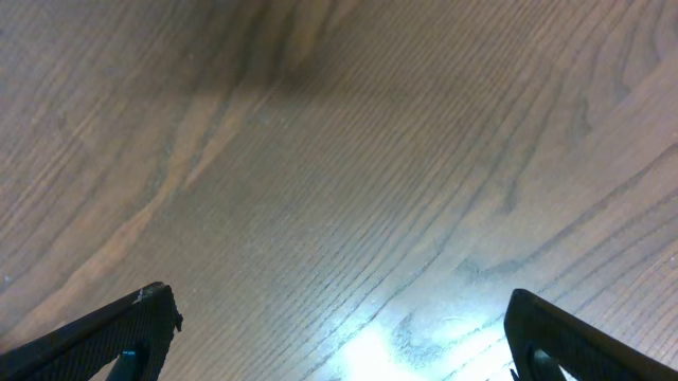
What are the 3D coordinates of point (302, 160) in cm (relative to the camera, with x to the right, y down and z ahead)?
(-2.4, -2.0, 24.5)

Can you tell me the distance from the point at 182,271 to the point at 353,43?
20.5 cm

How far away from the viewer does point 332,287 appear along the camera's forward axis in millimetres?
250

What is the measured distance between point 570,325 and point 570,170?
209mm

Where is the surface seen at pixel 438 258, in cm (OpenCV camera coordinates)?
(7.3, 5.0, 24.6)

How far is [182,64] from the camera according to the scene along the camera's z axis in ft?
0.797

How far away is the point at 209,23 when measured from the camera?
24.1cm

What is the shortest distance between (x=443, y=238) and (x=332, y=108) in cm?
12.2

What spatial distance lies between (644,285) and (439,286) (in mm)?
146

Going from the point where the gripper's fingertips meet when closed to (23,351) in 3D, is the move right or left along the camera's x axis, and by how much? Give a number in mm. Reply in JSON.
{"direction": "left", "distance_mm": 53}

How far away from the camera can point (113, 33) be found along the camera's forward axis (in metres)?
0.243

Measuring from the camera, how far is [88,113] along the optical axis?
24.8cm

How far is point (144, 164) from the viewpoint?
24.8 centimetres

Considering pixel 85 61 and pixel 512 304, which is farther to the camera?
pixel 85 61

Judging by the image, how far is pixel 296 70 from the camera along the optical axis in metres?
0.241

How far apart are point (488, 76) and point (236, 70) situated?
0.579 ft

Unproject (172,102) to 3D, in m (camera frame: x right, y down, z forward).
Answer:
(-0.117, -0.062, 0.245)

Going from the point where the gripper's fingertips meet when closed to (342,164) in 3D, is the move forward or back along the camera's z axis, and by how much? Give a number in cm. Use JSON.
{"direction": "forward", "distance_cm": 14.9}

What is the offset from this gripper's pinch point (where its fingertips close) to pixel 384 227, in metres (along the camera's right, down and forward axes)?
(0.035, -0.008, 0.151)

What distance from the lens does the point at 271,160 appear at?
0.245m

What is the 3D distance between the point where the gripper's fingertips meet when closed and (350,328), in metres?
0.171

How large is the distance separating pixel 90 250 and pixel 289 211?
153mm

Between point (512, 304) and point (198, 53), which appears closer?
point (512, 304)

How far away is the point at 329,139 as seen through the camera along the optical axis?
0.798 feet
